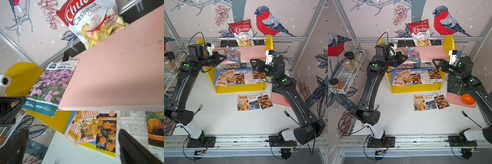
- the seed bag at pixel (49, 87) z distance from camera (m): 0.254
